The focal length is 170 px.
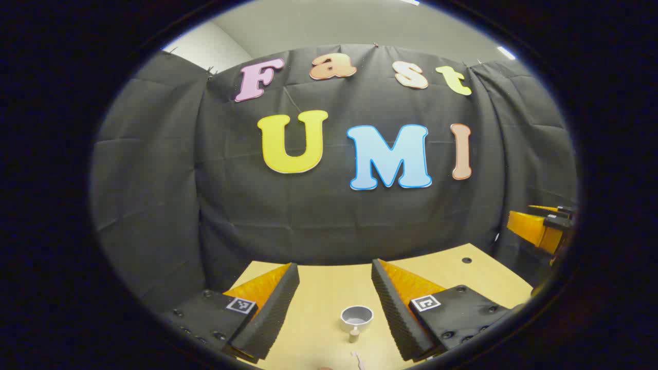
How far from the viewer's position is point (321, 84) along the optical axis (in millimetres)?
665

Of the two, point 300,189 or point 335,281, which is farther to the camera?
point 300,189

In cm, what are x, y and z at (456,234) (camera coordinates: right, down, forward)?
(74.0, 30.1, 70.7)

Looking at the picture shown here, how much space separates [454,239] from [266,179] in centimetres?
111.7

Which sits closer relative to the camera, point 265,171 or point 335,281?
point 335,281

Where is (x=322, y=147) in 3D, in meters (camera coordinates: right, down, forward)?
(-0.032, -0.212, 0.724)

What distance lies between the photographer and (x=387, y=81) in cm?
63.8

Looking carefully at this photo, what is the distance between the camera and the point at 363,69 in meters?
0.634

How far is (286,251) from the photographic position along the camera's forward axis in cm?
78.4

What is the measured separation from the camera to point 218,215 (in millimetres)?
787

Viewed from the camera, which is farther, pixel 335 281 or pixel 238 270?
pixel 238 270

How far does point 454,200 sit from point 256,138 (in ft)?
3.634

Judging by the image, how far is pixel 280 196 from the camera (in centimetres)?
77.6

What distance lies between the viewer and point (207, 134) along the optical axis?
29.36 inches

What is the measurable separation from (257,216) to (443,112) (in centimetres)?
116.2

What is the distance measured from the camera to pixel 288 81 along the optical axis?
675 millimetres

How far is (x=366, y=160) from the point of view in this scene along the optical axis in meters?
0.707

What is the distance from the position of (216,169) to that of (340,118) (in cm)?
74.0

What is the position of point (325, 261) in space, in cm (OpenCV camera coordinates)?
(-2.1, 43.2, 78.1)

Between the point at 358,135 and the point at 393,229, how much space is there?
0.539 metres

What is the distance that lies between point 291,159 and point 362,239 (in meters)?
0.559
